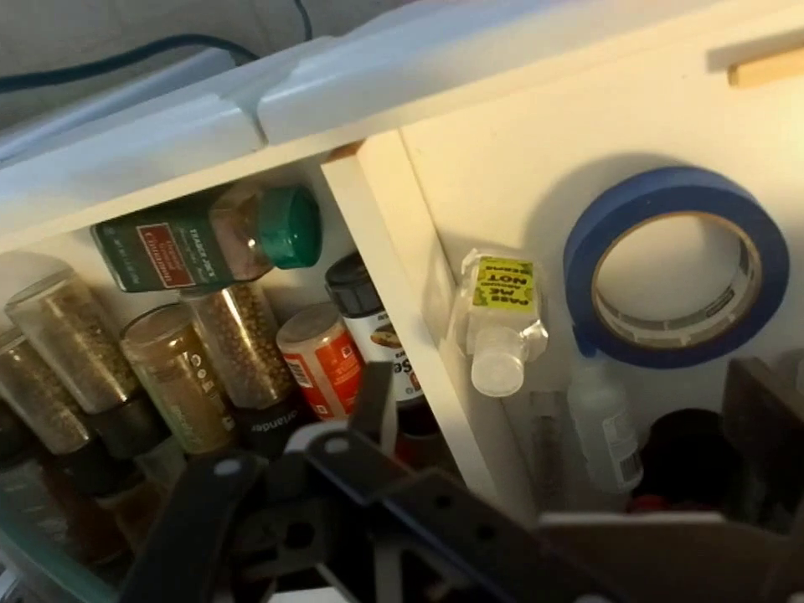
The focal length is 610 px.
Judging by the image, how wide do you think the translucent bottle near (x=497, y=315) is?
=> Close to 0.046 m.
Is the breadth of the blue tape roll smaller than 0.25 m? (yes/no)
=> yes
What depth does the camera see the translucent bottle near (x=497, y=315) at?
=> About 0.280 m from the camera.
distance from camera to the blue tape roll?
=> It's about 0.282 m away.
